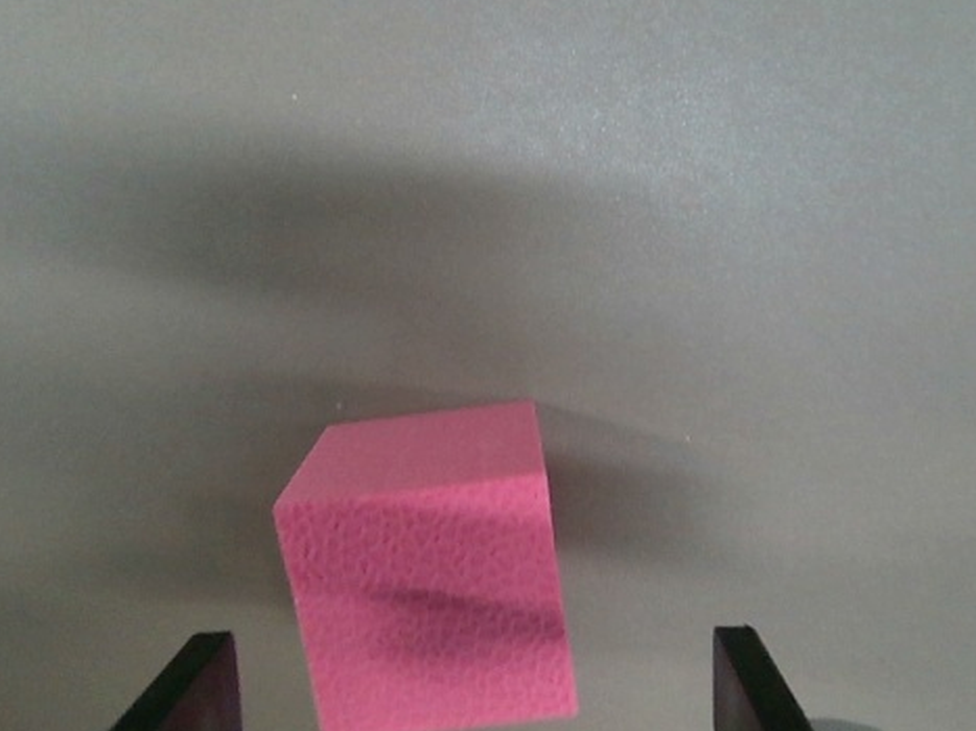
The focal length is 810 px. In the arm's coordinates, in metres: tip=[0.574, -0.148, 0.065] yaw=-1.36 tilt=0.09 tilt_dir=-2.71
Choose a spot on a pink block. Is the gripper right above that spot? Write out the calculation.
Pink block: pixel (412, 519)
Going straight down, the gripper lands at: (480, 603)
Offset right in the image ≈ -0.014 m
Offset up in the image ≈ 0.020 m
Image right, in the arm's axes = (cos(yaw), sin(yaw)) = (cos(-1.36), sin(-1.36)) = (0.209, -0.978)
Image up, in the arm's axes = (-sin(yaw), cos(yaw)) = (0.978, 0.209)
Move = offset right · image right + offset up · image up = -0.014 · (0.209, -0.978) + 0.020 · (0.978, 0.209) = (0.017, 0.018) m
Goal = tip + move = (0.574, -0.148) + (0.017, 0.018) = (0.591, -0.130) m
Distance to move = √(0.017² + 0.018²) = 0.025 m
Lined up (within 0.02 m)? 0.025 ≥ 0.02, so no
